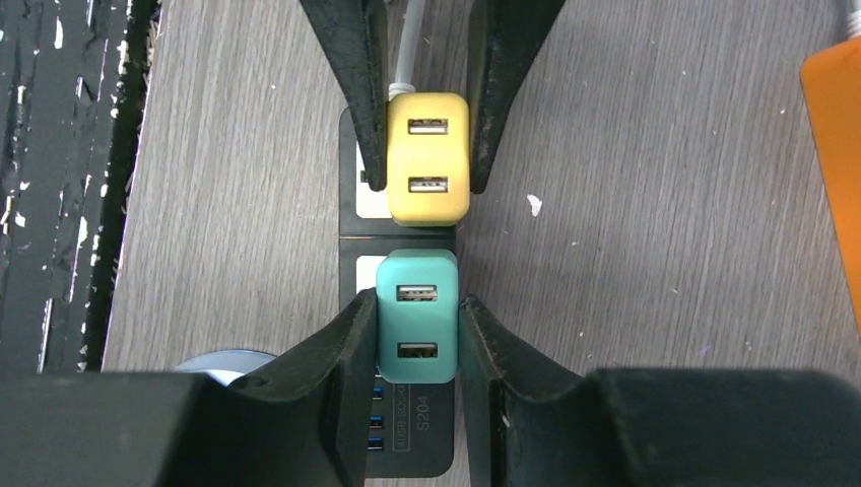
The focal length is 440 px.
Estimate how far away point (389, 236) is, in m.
0.177
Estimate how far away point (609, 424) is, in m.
0.032
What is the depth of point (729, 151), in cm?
21.4
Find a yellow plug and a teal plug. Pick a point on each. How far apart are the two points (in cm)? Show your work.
Yellow plug: pixel (428, 116), depth: about 13.4 cm
Teal plug: pixel (416, 273), depth: about 13.5 cm
Gap across the image: about 4.8 cm
Depth gap = 13.5 - 13.4 = 0.1 cm
Distance = sqrt(gap across the image^2 + depth gap^2) = sqrt(4.8^2 + 0.1^2) = 4.8 cm
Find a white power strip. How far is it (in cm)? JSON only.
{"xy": [372, 202], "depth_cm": 17.9}
